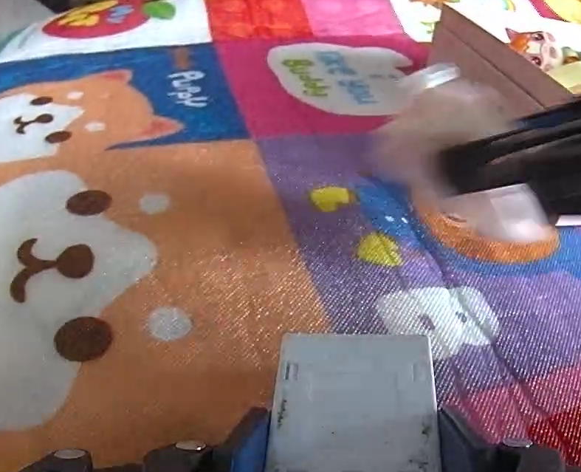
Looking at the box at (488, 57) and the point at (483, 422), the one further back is the box at (488, 57).
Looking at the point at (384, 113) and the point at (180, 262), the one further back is the point at (384, 113).
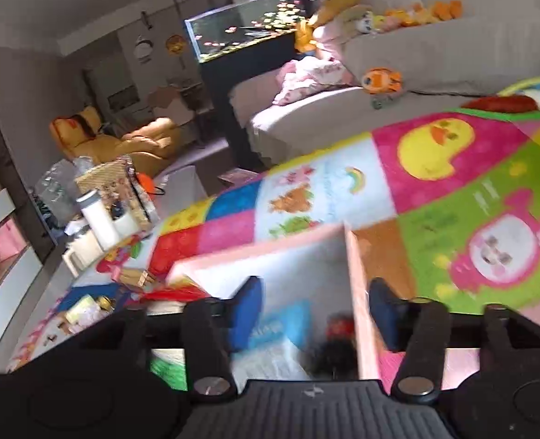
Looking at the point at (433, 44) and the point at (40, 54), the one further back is the point at (40, 54).
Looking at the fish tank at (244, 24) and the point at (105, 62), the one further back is the point at (105, 62).
